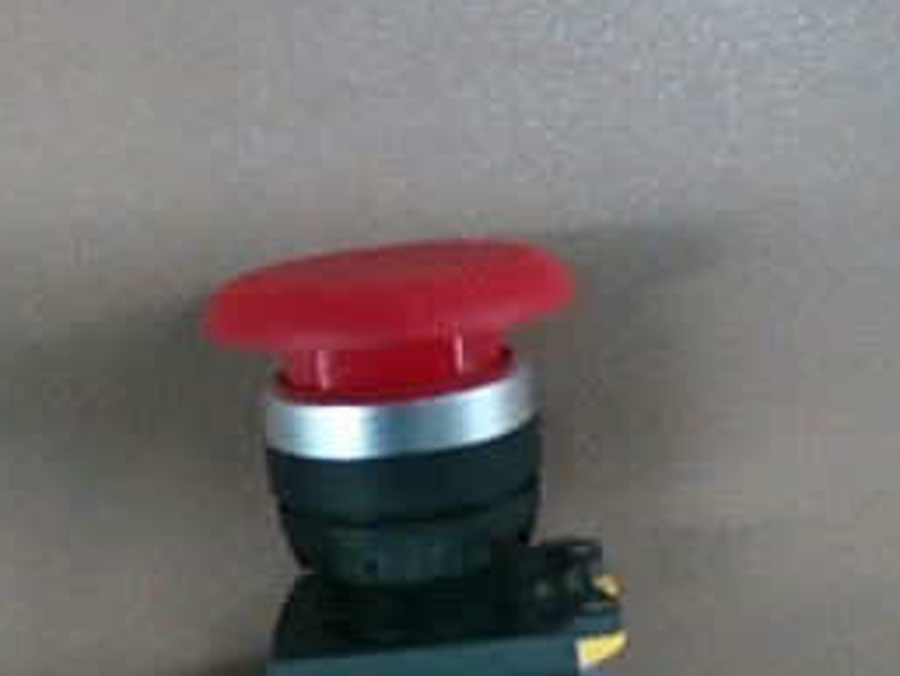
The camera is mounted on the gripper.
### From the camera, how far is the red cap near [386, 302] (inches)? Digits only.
6

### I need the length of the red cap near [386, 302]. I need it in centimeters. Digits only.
4

